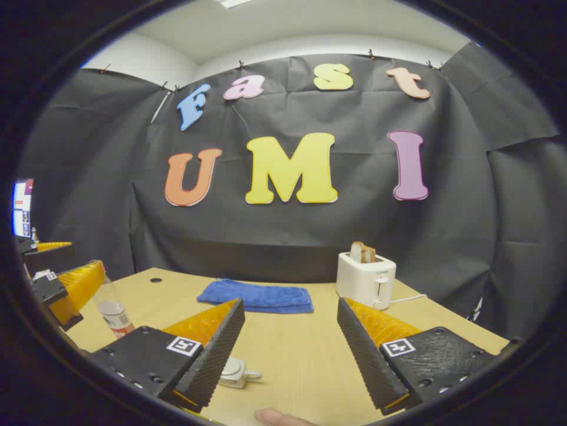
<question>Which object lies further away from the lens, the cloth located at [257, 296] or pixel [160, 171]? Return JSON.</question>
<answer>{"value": "pixel [160, 171]"}</answer>
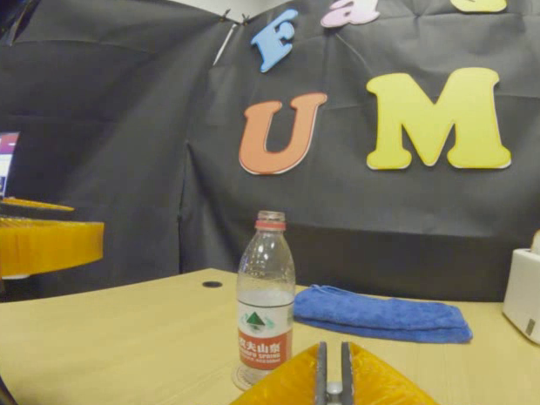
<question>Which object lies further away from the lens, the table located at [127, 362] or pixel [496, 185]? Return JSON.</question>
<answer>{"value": "pixel [496, 185]"}</answer>
